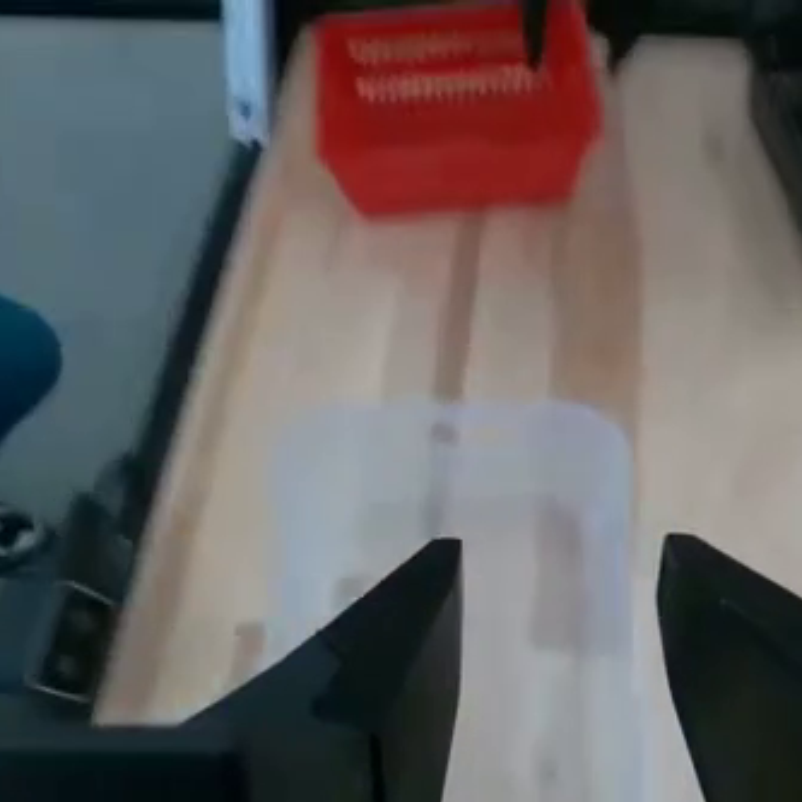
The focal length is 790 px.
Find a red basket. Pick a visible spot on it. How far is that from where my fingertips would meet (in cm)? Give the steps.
Where the fingertips would meet: pixel (559, 571), depth ≈ 10.9 cm
Red basket: pixel (456, 128), depth ≈ 47.0 cm
Forward = object depth - fingertip depth = 47.0 - 10.9 = 36.1 cm
Right of the fingertips ≈ -2.7 cm
Down from the fingertips ≈ -20.4 cm
Total distance = √(forward² + right² + down²) = √(36.1² + (-2.7)² + (-20.4)²) = 41.6 cm
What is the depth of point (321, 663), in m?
0.069
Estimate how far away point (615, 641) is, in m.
0.350
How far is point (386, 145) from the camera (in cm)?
46.8
